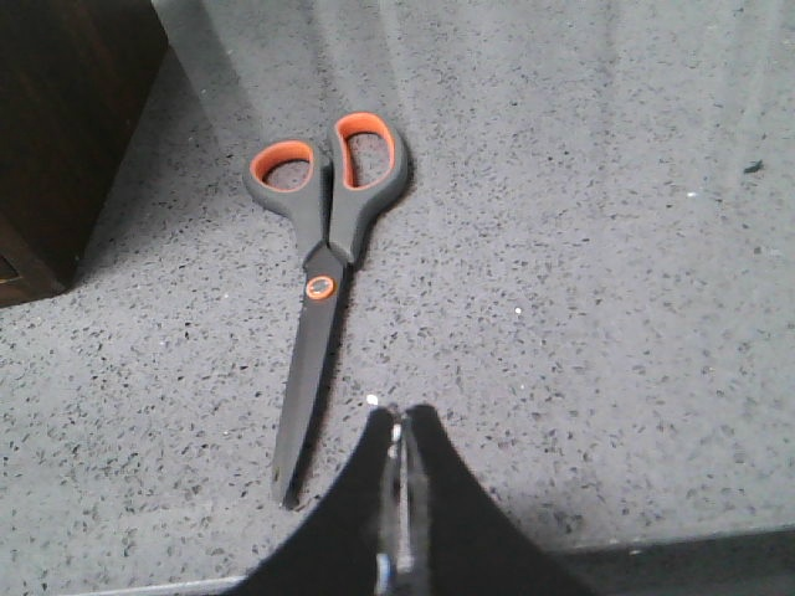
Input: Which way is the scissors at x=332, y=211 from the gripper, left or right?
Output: Left
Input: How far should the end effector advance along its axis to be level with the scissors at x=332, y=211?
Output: 15.7 cm
